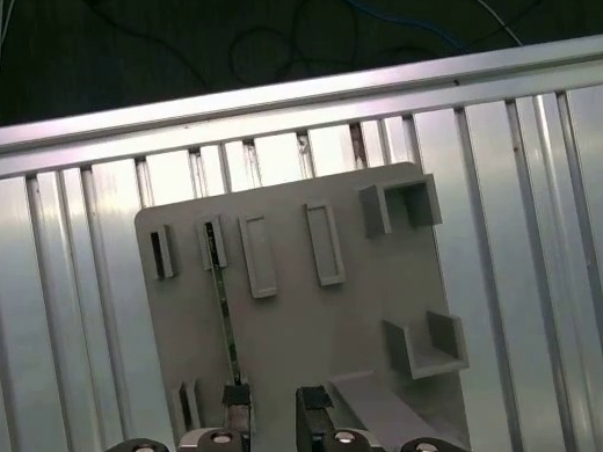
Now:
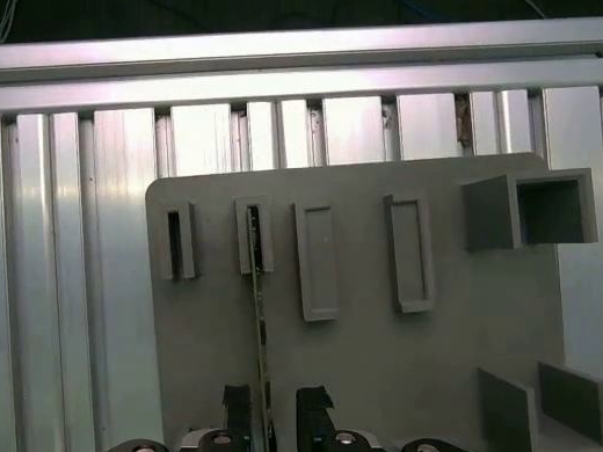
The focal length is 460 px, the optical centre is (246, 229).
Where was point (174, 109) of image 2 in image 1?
[148, 157]
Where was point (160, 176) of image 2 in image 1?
[143, 207]
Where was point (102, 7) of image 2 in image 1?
[81, 40]
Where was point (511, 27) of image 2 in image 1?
[386, 71]
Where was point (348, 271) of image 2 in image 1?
[282, 260]
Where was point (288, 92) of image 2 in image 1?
[228, 136]
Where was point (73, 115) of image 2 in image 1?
[76, 168]
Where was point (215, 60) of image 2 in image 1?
[173, 119]
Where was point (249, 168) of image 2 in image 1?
[206, 194]
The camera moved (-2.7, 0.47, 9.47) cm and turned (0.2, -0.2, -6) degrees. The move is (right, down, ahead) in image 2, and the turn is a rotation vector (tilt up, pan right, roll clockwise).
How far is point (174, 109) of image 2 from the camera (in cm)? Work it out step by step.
In image 1: (148, 157)
Lens distortion: small
With the camera's turn undone = (148, 157) rotated by (-0.2, 0.2, 6) degrees = (158, 149)
Parallax in y = 149 - 109 = 40 px
Pixels from centre = 149 - 229 = -80 px
Depth = (focal length * move down - pixels from centre * move ahead) / parallax = (460 * 0.47 - (-80) * 9.47) / 40 = (216.2 - (-757.6)) / 40 = 973.8 / 40 = 24.3 cm
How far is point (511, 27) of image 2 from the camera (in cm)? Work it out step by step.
In image 1: (386, 71)
Lens distortion: small
With the camera's turn undone = (386, 71) rotated by (-0.2, 0.2, 6) degrees = (403, 88)
Parallax in x = 403 - 511 = -108 px
Pixels from centre = 403 - 246 = 157 px
Depth = (focal length * move right - pixels from centre * move ahead) / parallax = (460 * (-2.7) - 157 * 9.47) / (-108) = (-1242 - 1486.79) / (-108) = -2728.79 / (-108) = 25.3 cm
